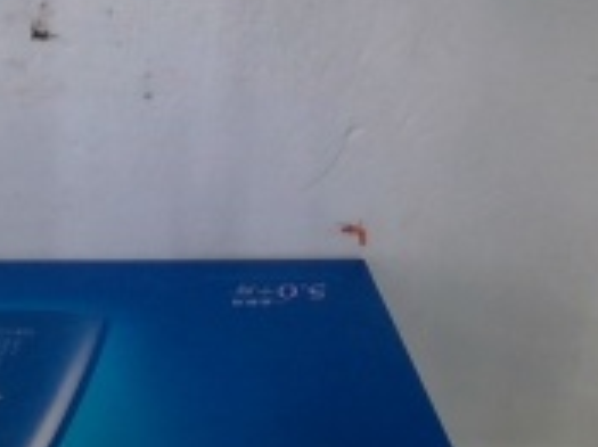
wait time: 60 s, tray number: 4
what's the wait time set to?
the wait time is set to 60 s.
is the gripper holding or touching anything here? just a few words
no gripper in view
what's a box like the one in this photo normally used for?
it's normally used to package and protect a product.
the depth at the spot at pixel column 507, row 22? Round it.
around 27 centimetres
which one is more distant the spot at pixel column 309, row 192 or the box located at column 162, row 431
the spot at pixel column 309, row 192
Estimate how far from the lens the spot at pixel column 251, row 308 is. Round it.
around 25 centimetres
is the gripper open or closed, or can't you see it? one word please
unseen
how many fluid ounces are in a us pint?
there are 16 us fluid ounces in a us pint.
